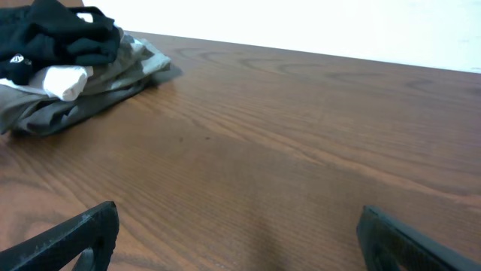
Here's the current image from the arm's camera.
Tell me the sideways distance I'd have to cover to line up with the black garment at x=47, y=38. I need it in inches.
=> left: 11.0 in
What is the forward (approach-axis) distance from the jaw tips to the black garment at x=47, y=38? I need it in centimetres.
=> 30.5 cm
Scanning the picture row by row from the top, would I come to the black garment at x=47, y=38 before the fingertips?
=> yes
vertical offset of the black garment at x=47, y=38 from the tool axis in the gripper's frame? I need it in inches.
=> up: 2.1 in
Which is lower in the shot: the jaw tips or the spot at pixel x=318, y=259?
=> the spot at pixel x=318, y=259
